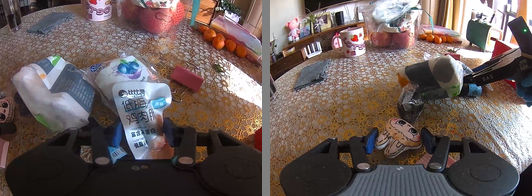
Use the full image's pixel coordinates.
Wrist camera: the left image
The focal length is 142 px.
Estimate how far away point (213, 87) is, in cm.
23.2
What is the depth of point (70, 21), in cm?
34.7
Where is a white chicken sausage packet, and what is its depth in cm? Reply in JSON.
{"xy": [142, 109], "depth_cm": 12.7}
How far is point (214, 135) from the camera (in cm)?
8.1
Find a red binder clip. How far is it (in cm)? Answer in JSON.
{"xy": [187, 78], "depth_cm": 21.1}
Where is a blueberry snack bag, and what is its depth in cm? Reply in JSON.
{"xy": [125, 73], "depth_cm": 16.3}
